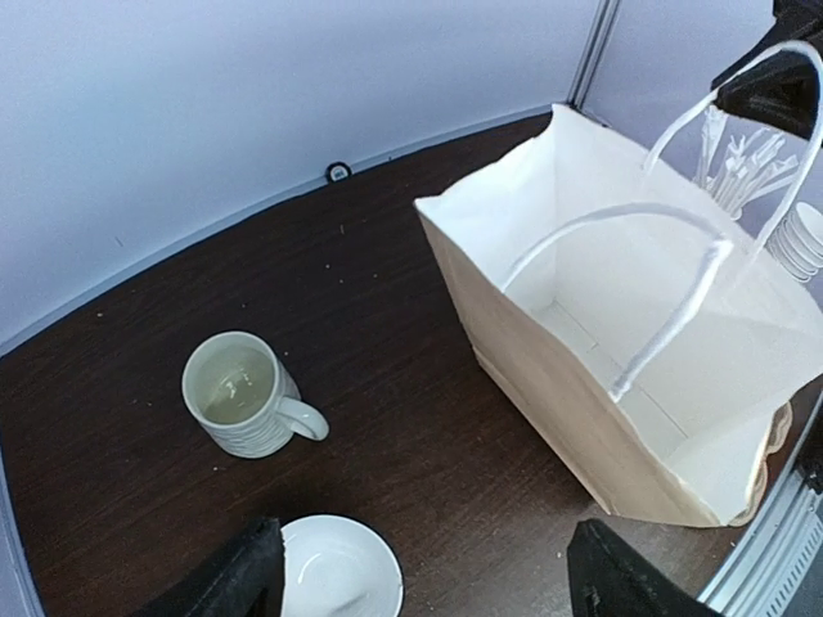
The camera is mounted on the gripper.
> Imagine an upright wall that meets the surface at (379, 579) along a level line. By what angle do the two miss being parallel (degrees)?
29
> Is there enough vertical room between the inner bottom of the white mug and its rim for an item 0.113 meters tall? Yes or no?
no
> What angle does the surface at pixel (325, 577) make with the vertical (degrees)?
80
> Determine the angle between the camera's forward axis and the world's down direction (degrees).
33
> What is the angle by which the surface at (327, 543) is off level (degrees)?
58
